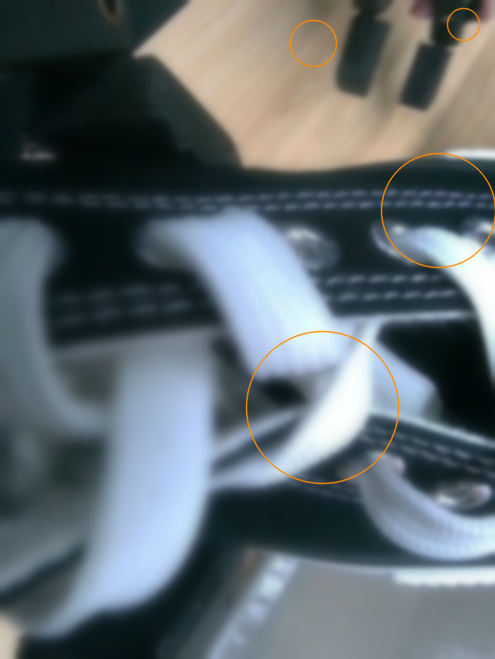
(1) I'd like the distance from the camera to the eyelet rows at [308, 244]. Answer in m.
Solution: 0.058
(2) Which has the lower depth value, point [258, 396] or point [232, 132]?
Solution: point [258, 396]
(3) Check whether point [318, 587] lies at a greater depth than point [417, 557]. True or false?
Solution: true
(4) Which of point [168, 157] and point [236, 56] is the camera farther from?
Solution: point [236, 56]
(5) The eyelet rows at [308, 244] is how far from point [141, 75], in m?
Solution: 0.034
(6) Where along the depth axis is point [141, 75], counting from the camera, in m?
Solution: 0.062
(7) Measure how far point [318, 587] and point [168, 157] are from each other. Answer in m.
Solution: 0.283
